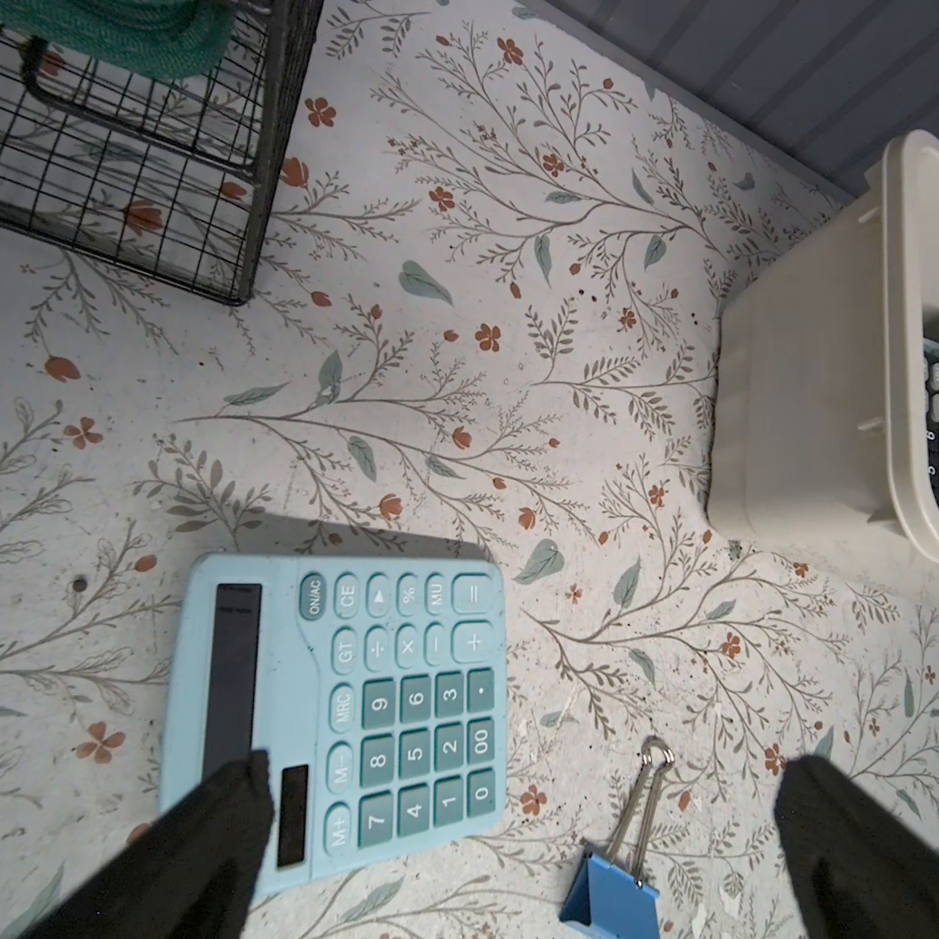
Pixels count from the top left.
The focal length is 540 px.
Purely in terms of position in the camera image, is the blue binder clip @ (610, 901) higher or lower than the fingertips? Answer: In the camera image, the blue binder clip @ (610, 901) appears lower than the fingertips.
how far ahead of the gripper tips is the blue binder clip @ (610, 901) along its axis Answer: 8.9 cm along the approach axis.
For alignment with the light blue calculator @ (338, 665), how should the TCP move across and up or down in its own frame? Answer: Go 7.5 cm to the left and 7.9 cm down.
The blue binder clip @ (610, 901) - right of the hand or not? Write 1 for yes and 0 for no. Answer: 1
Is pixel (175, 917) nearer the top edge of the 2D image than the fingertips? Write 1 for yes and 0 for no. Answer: 0.
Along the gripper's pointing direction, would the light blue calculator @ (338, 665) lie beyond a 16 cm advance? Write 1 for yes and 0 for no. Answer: 0
